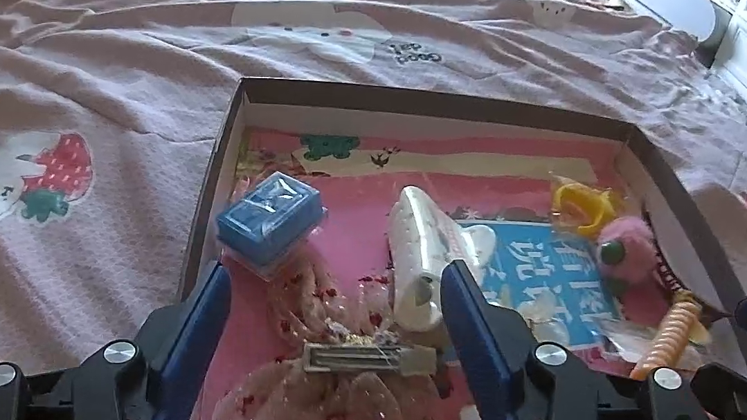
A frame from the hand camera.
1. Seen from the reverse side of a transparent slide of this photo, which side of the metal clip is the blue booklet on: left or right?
left
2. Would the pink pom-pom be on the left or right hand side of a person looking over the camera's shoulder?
right
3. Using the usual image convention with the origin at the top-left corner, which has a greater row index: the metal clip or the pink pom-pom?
the metal clip
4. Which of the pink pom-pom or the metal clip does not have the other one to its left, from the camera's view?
the metal clip
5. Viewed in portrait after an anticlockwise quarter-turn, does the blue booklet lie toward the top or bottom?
top
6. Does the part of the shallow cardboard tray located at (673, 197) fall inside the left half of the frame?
no
